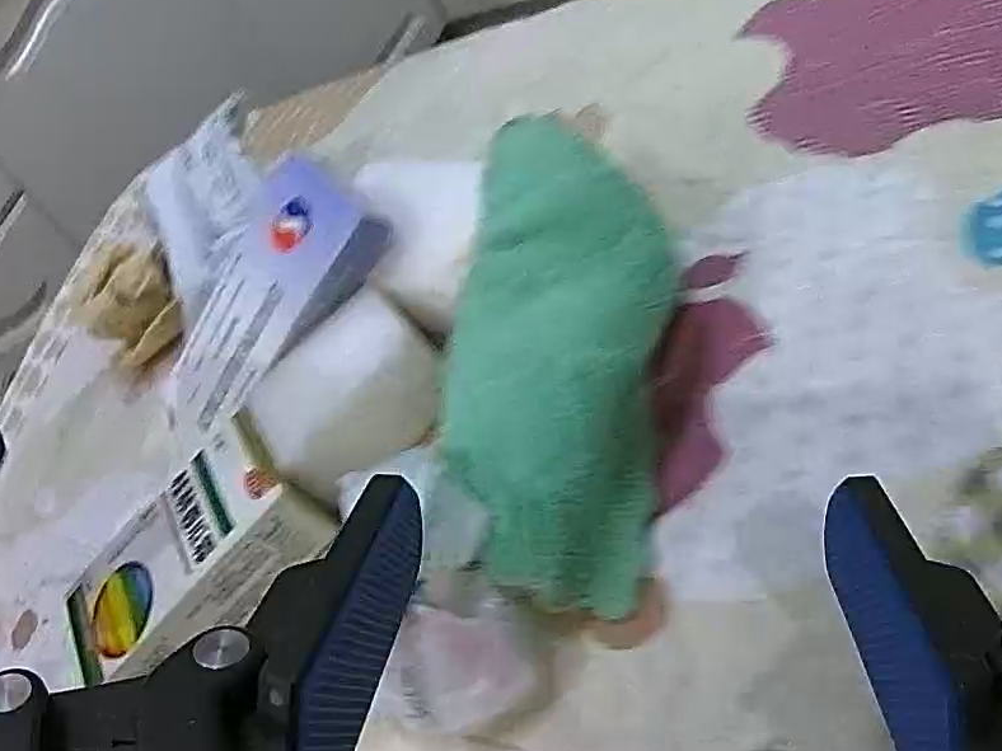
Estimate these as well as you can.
1. Give your best guess for how wide the fluffy green cloth is. Answer in millimetres.
About 51 millimetres
2. Estimate the distance from the camera to the fluffy green cloth. Answer in millimetres.
About 193 millimetres
3. Estimate the actual length of the fluffy green cloth. Answer in millimetres.
About 119 millimetres
